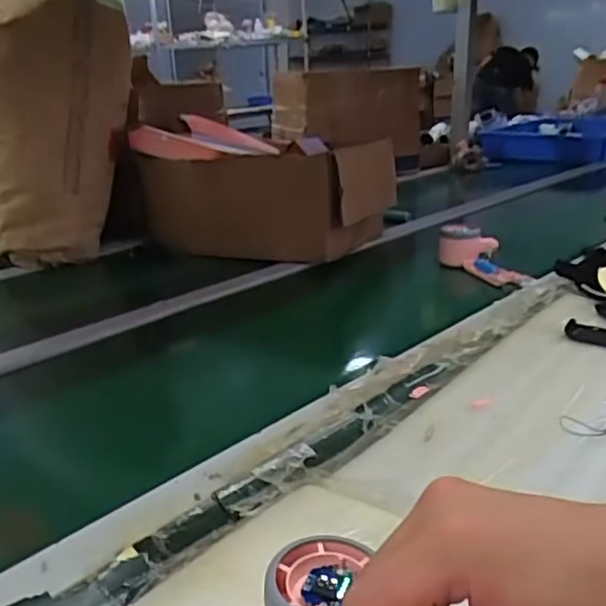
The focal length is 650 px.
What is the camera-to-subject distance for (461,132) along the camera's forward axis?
186.2 cm

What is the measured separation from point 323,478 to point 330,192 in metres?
0.649

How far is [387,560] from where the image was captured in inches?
8.78

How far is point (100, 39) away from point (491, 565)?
3.292 ft

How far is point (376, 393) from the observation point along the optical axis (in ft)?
1.862

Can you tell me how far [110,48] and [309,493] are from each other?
2.790 ft

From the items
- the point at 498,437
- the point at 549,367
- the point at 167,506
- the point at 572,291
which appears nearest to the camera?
the point at 167,506

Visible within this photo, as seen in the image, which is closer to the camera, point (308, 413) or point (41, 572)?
point (41, 572)

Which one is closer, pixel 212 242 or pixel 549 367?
pixel 549 367

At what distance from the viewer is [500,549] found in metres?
0.212

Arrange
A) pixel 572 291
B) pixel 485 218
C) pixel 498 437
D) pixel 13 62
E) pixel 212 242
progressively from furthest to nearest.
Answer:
pixel 485 218 → pixel 212 242 → pixel 13 62 → pixel 572 291 → pixel 498 437

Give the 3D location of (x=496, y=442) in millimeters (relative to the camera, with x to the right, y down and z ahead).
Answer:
(149, 108, 498)

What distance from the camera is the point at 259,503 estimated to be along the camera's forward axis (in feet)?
1.400

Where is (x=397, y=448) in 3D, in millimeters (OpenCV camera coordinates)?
(72, 111, 490)

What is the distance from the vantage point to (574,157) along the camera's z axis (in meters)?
1.961

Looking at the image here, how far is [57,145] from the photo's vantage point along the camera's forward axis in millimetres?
991

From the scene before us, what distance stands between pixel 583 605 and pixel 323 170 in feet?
2.694

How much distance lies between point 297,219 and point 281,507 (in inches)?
28.43

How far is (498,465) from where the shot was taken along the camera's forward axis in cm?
47.3

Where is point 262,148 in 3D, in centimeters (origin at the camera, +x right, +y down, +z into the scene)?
(-7.1, -26.8, 114.8)

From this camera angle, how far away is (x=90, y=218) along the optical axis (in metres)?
1.062

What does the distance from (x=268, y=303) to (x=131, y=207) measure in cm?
34.3

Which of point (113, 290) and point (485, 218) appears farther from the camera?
point (485, 218)
